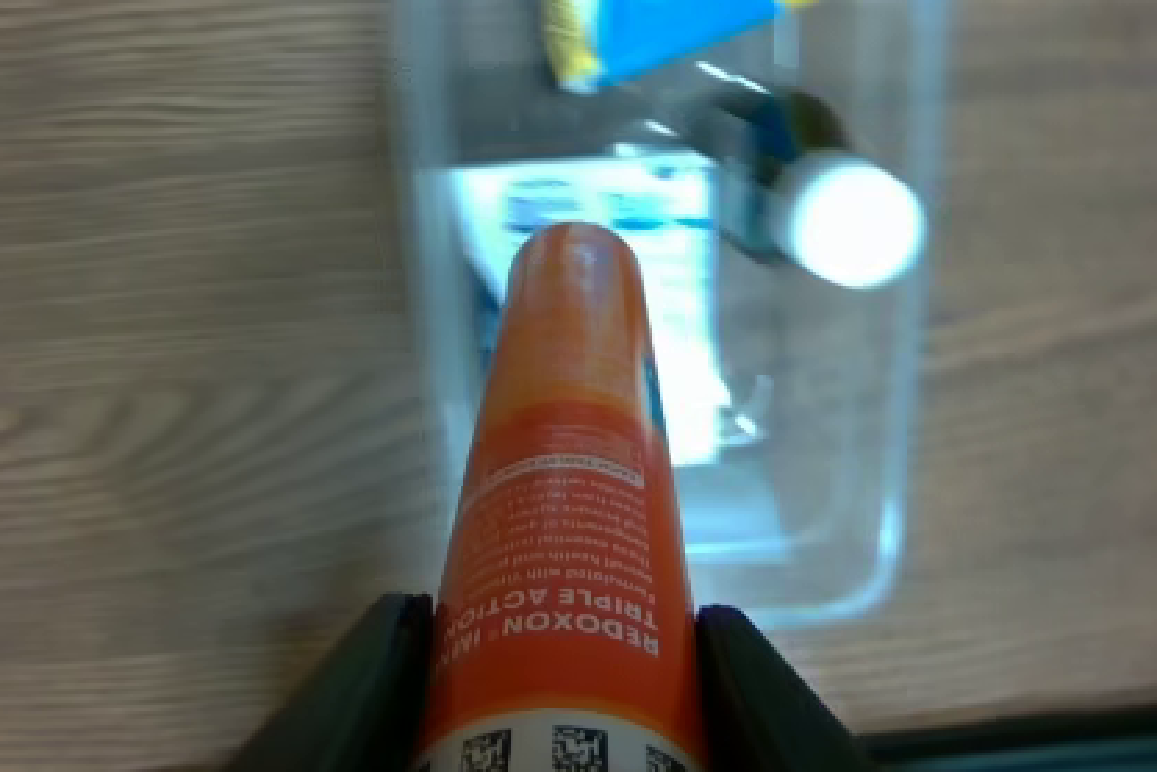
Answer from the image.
The white cap at (844,212) — how wide is it in reality (cm)? Answer: Roughly 3.8 cm.
Kindly provide the distance between the white cap at (844,212) and the orange tube at (561,723). Report lengths in cm. Answer: Roughly 17.4 cm.
What's the camera depth reading for the orange tube at (561,723) (cm)? Answer: Roughly 6.8 cm.
Give the depth of the white cap at (844,212) relative to the camera. Report lengths in cm. Answer: Roughly 21.7 cm.
